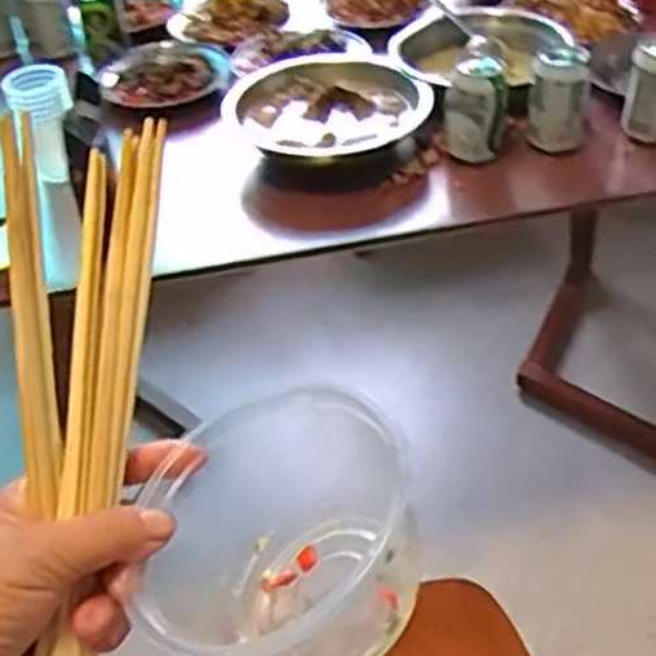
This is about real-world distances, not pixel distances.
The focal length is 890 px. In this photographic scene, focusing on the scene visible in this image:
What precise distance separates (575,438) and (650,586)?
1.020 feet

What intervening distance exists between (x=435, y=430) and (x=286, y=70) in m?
0.811

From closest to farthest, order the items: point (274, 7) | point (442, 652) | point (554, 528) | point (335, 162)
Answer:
point (442, 652) < point (335, 162) < point (274, 7) < point (554, 528)

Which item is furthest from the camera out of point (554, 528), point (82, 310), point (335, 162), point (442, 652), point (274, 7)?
point (554, 528)

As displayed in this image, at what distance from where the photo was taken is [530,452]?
1.672 m

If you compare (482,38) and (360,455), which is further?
(482,38)

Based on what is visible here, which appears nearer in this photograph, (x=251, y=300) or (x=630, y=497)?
(x=630, y=497)

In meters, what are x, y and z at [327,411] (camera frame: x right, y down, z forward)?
(0.000, 0.035, 0.376)

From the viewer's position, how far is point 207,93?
3.949 feet

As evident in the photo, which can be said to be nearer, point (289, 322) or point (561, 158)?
point (561, 158)

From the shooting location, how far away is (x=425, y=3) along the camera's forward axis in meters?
1.360

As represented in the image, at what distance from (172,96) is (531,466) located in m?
0.928

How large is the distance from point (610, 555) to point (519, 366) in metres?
0.447

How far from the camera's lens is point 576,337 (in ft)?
6.093

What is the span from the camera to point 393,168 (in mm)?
1036

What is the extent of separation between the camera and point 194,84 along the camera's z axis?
1205mm

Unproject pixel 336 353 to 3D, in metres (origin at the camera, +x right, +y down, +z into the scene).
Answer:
(0.018, 0.054, 1.936)

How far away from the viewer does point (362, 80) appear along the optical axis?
3.644 feet

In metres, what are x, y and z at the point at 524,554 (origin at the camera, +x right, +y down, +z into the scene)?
(0.325, 0.373, 1.508)

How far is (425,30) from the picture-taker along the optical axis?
1.205 meters

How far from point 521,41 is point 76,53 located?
0.674 meters

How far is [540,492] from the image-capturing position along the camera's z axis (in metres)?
1.602

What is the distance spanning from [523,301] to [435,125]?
950 millimetres
